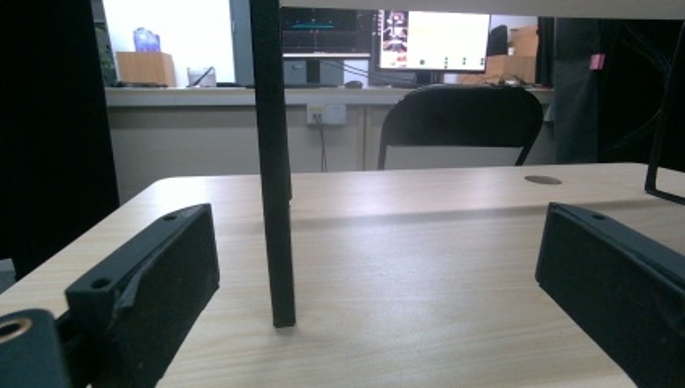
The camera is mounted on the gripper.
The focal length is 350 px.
**Question:** distance camera the surface at (403, 159)
(Unit: metres)
**Answer:** 1.60 m

**Question:** camera to the surface at (92, 185) distance pls
(Unit: metres)
**Answer:** 1.14 m

**Question:** Guess how far the surface at (464, 71) is from the lens. (Unit: metres)
**Answer:** 1.84 m

**Question:** From the camera's point of view, which is nearer: the surface at (239, 340) or the surface at (559, 21)?
**Answer:** the surface at (239, 340)

**Question:** how far is it the surface at (464, 71) to the surface at (613, 156)
(Unit: metres)
**Answer:** 0.81 m

**Question:** distance from the surface at (559, 21) to the surface at (92, 185), in metres?
**Answer:** 1.77 m

